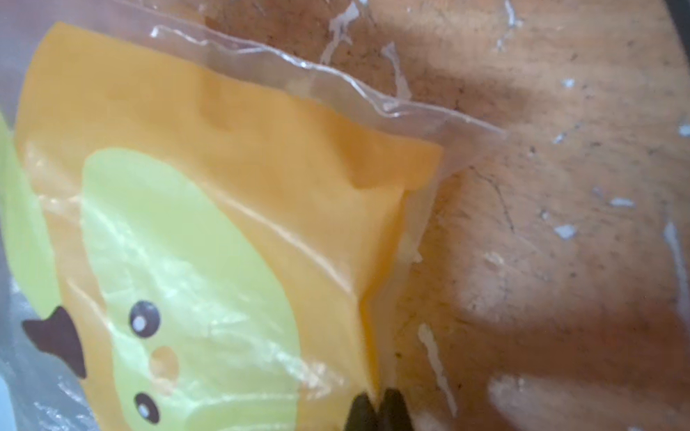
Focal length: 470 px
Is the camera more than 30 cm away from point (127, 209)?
No.
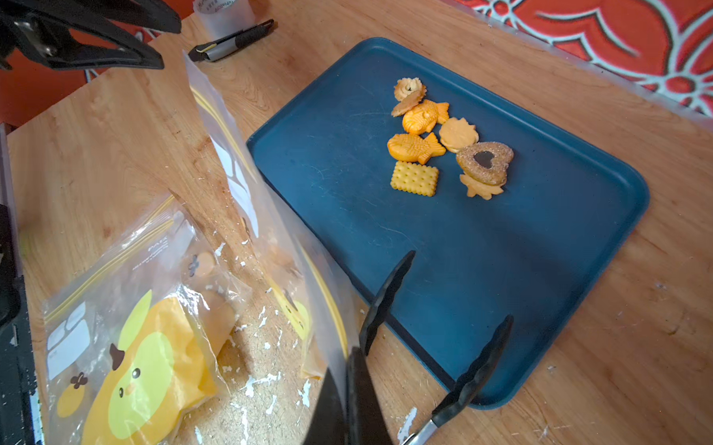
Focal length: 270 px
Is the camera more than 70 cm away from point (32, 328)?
No.
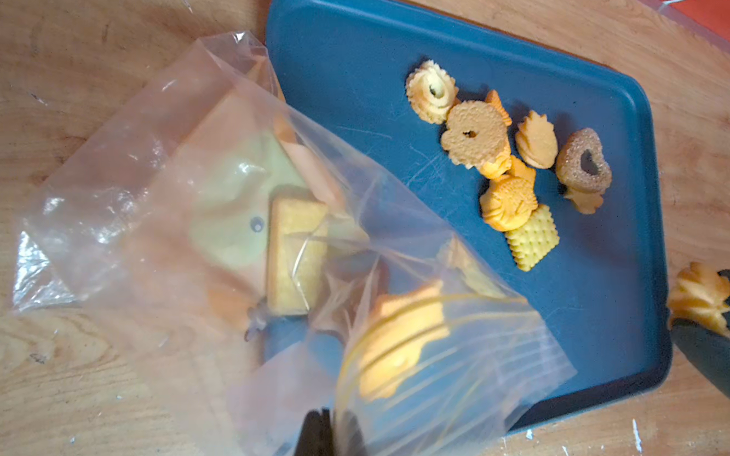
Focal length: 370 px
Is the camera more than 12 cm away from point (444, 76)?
Yes.
